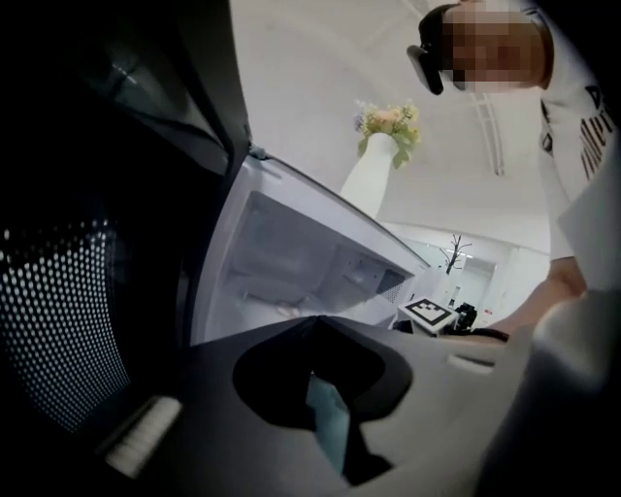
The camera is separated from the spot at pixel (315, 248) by 42 centimetres.
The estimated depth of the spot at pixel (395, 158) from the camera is 31 centimetres.
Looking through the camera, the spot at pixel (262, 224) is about 35 centimetres away.
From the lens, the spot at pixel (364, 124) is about 29 centimetres away.
